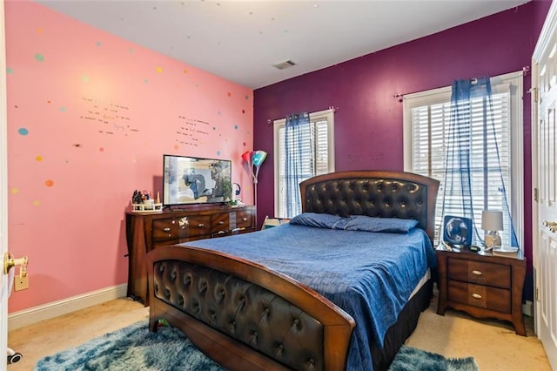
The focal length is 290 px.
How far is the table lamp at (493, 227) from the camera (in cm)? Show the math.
Opposite edges: (491, 209), (491, 249)
True size ≈ 34.5 cm
Apparent size = 249 − 209 = 40 px
Distance = focal length × true size ÷ apparent size = 290 × 34.5 ÷ 40 = 250.1 cm
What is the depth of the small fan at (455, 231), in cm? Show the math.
Opposite edges: (456, 216), (456, 247)
True size ≈ 30.0 cm
Apparent size = 247 − 216 = 31 px
Distance = focal length × true size ÷ apparent size = 290 × 30.0 ÷ 31 = 280.6 cm
